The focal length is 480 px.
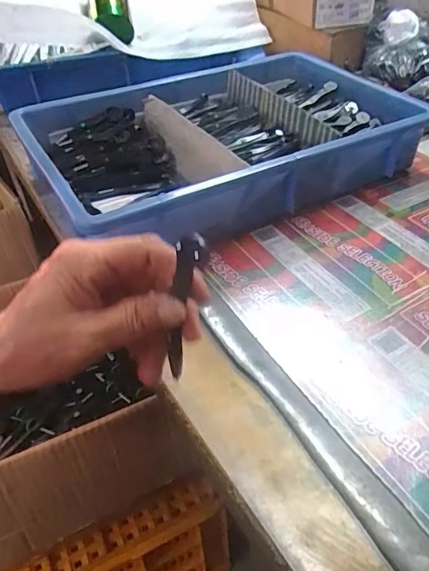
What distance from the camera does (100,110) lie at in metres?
0.631

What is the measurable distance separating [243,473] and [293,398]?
0.219 ft

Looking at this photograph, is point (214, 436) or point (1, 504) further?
point (1, 504)

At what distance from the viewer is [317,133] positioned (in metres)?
0.519

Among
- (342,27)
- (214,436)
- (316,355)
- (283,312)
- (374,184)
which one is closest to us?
(214,436)

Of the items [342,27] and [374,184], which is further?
[342,27]

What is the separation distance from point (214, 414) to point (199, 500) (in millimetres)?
407

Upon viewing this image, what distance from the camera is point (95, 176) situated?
1.885 ft

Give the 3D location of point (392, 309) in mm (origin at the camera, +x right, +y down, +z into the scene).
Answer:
(156, 21, 410)

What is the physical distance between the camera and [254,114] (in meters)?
0.606

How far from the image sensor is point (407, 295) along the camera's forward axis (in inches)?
16.61

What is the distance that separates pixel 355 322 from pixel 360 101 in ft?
1.169

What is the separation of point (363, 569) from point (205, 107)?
1.867 feet

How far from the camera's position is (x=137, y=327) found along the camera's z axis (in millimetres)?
263

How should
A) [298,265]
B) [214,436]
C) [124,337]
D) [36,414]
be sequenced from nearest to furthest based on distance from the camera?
[124,337] → [214,436] → [298,265] → [36,414]

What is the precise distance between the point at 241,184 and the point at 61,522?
1.329 feet

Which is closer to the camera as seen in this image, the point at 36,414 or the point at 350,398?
the point at 350,398

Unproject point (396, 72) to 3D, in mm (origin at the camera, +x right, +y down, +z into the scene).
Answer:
(271, -317, 681)

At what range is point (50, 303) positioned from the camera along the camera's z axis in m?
0.254

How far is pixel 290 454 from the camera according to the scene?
0.319m

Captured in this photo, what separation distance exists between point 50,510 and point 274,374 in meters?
0.318

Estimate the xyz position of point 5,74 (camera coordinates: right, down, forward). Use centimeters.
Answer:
(-33.1, -33.7, 78.1)

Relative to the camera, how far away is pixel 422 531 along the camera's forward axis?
275 millimetres
